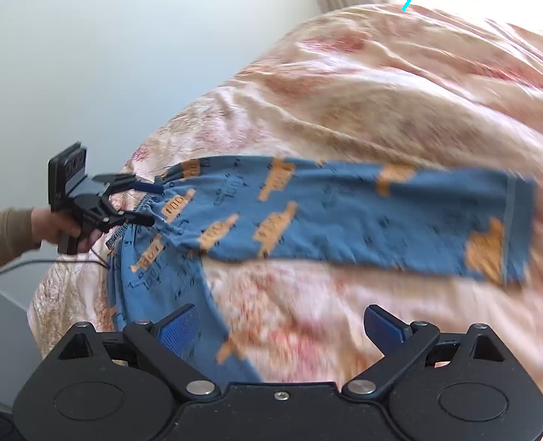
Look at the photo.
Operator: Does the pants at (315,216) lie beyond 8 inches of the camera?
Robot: Yes
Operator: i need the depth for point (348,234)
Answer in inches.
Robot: I'd estimate 12.6 inches.
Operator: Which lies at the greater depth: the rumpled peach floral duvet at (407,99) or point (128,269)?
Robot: Point (128,269) is further.
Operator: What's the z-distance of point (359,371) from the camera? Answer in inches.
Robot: 8.5 inches or so.
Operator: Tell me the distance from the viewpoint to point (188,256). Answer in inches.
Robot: Roughly 16.0 inches from the viewpoint.
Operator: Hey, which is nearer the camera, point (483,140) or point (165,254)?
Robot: Going with point (483,140).
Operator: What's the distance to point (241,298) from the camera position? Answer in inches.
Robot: Its depth is about 12.5 inches.
